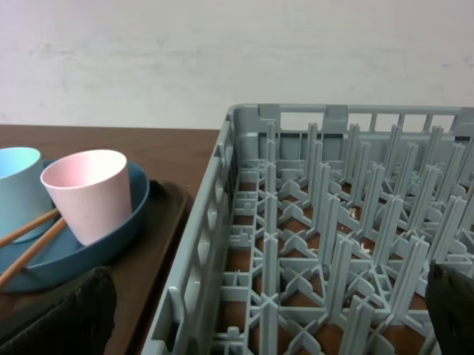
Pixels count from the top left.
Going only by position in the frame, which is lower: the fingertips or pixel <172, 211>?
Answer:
the fingertips
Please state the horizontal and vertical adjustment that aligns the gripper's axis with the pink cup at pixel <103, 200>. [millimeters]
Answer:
150 mm to the left, 72 mm down
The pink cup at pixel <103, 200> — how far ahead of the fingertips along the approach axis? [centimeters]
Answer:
about 19 cm
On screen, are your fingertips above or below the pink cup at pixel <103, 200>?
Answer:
below
